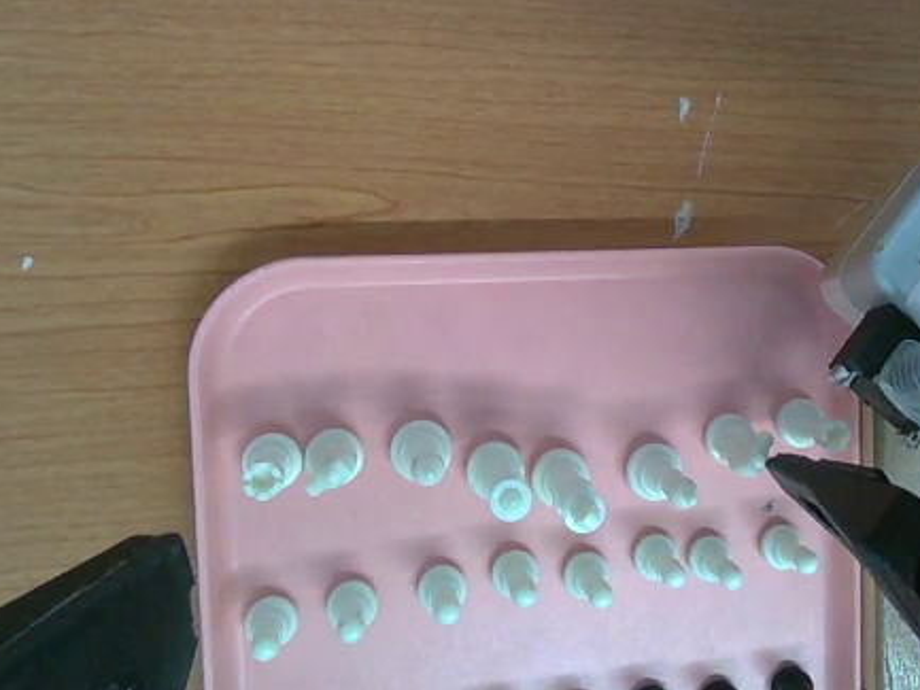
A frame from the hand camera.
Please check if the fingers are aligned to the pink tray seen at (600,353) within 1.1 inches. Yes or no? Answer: no
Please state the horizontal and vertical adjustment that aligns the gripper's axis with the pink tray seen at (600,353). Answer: Move 0.3 inches to the right and 2.7 inches down.
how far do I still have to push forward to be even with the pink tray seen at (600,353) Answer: Estimated 6.9 inches.
